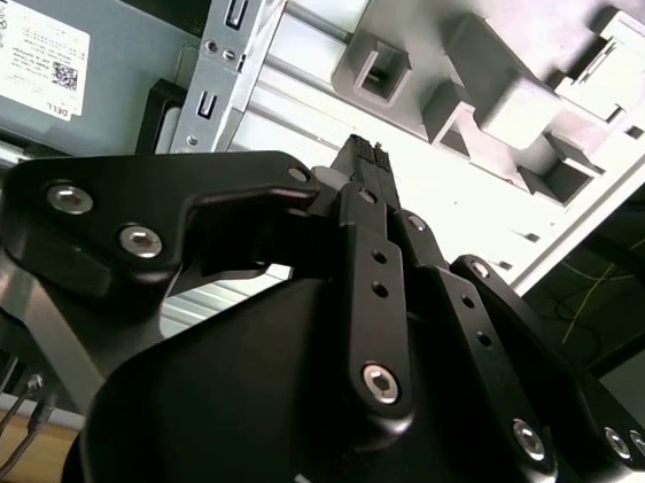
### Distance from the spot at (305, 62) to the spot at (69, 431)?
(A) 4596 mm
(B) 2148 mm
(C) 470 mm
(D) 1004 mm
D

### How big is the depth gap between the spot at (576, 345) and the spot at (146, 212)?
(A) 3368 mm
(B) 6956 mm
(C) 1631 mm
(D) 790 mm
C

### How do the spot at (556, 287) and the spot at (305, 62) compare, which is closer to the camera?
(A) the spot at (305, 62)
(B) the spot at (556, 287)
A

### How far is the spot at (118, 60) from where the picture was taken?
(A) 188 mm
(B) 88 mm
A

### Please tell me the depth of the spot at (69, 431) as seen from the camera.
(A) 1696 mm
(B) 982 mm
B

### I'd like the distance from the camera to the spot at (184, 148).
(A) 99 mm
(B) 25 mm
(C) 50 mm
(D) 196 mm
D

